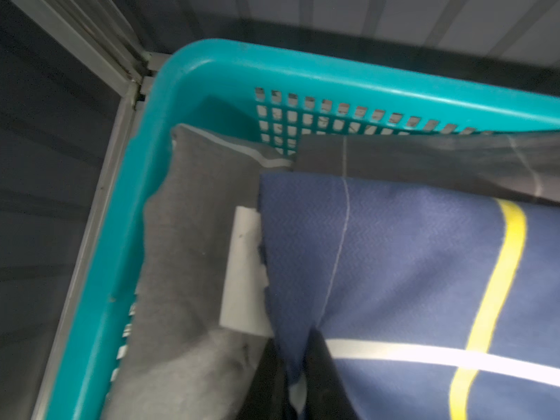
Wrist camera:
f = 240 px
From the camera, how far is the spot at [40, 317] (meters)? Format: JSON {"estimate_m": 0.251}
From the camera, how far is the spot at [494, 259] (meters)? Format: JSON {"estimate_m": 0.088}
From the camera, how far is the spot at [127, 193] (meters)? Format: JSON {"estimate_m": 0.124}
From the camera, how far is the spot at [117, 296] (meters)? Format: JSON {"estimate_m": 0.120}
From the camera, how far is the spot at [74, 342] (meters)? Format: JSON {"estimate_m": 0.116}
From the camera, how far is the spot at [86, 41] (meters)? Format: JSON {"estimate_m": 0.241}
